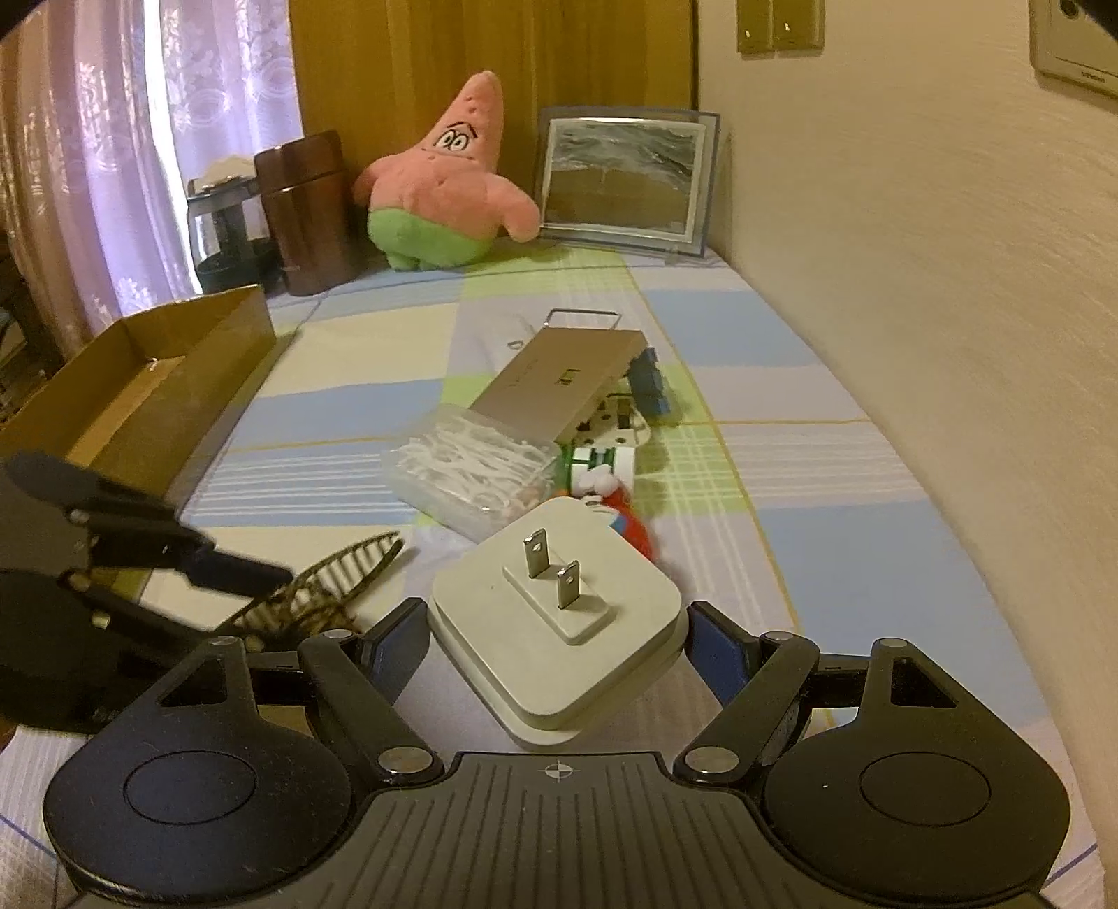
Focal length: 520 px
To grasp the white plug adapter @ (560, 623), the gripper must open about 2.1 in.
